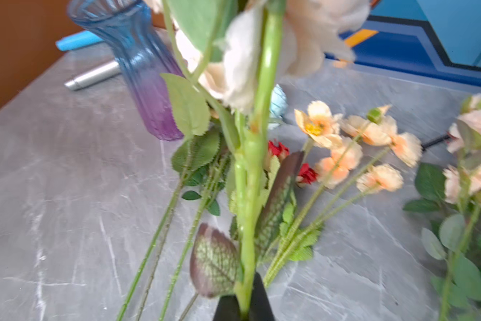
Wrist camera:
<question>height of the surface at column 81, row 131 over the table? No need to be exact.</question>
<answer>Its height is 0 cm.</answer>
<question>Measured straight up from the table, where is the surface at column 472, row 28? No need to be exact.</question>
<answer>It's 7 cm up.</answer>
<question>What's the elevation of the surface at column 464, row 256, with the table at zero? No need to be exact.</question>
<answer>It's 2 cm up.</answer>
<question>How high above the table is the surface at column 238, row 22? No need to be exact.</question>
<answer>Its height is 31 cm.</answer>
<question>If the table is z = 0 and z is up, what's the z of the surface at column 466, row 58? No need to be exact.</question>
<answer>Its height is 2 cm.</answer>
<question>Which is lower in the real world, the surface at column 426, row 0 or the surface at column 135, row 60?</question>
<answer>The surface at column 426, row 0 is lower.</answer>
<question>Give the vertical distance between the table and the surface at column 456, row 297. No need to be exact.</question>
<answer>It's 2 cm up.</answer>
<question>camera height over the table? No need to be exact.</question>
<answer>The camera is at 34 cm.</answer>
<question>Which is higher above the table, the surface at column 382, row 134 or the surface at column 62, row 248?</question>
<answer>The surface at column 382, row 134 is higher.</answer>
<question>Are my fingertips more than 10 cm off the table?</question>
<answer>Yes.</answer>
